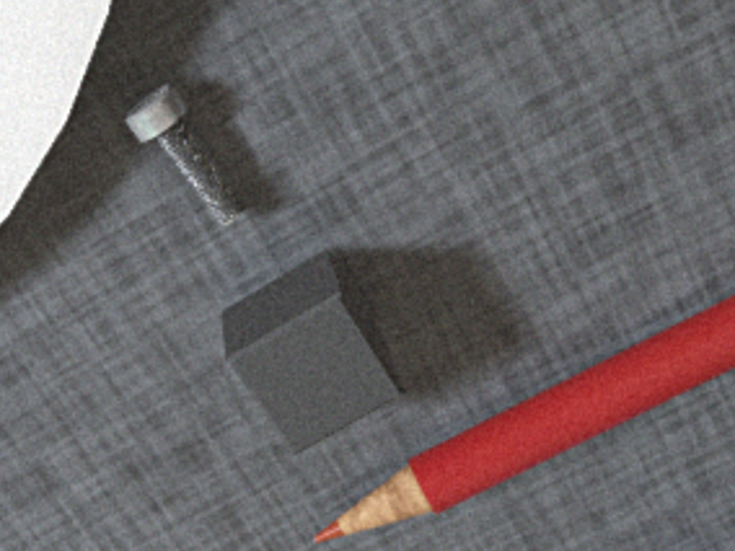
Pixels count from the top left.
Could you check which is nearer to the camera, the bolt at (182,148) or the spot at (389,464)?
=> The bolt at (182,148).
Could you estimate how far the marker at (619,389) is from the camera, in centimeters?
=> 27.2 cm.
depth from camera for the block at (309,353)
Measure in centimeters.
=> 24.4 cm.
What distance separates the spot at (386,247) from the camera, in centimeters?
=> 26.6 cm.
What's the range from the camera to the spot at (524,428), in centimeters?
=> 27.3 cm.
What's the depth of the spot at (53,182) in this frame, in centimeters?
=> 25.1 cm.
Guess how far the spot at (40,523) is from the lens. Measure in centimeters.
=> 27.8 cm.
